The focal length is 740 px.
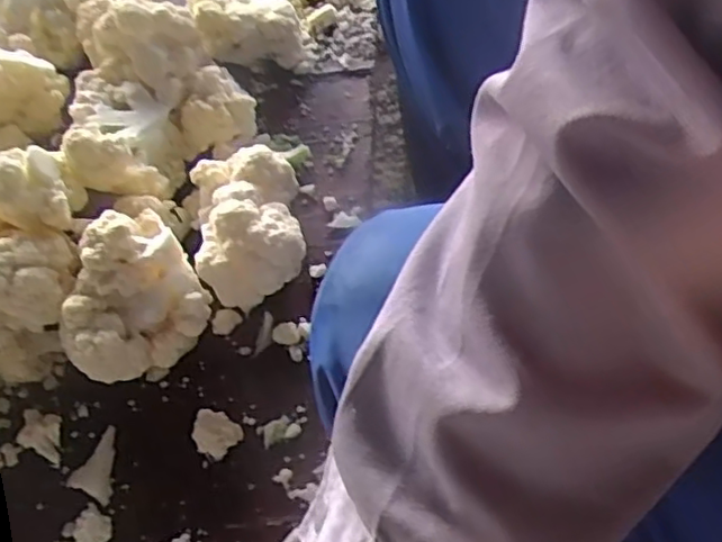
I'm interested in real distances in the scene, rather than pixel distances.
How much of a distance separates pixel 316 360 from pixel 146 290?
131 mm

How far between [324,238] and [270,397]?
11.3 centimetres

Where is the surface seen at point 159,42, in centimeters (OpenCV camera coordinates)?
(-14.2, -16.1, 51.9)

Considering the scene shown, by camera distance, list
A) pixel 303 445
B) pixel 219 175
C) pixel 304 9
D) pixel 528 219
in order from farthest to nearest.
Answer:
pixel 304 9 → pixel 219 175 → pixel 303 445 → pixel 528 219

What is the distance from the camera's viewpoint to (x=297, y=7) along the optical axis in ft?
1.977

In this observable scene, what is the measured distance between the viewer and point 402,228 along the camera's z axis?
36.5cm

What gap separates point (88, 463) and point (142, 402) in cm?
4.6

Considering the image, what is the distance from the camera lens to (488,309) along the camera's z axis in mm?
252

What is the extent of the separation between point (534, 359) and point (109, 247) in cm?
26.5

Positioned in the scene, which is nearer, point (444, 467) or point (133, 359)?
point (444, 467)

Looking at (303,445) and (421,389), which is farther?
(303,445)

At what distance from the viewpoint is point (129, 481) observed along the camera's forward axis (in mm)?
425

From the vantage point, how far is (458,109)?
0.417m

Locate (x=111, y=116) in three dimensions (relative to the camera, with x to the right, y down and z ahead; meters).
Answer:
(-0.168, -0.104, 0.497)

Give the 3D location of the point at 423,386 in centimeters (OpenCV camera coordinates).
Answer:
(2.2, 4.1, 26.1)

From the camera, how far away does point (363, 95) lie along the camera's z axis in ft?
1.818

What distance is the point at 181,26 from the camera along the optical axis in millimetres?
525

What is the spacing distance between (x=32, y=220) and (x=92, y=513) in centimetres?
17.5

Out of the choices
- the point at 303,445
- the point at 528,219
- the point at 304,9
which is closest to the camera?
the point at 528,219

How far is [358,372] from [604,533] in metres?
0.107

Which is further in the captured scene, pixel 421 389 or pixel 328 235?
pixel 328 235

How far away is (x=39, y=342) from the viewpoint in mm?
444

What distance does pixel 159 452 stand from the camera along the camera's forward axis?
0.433 meters
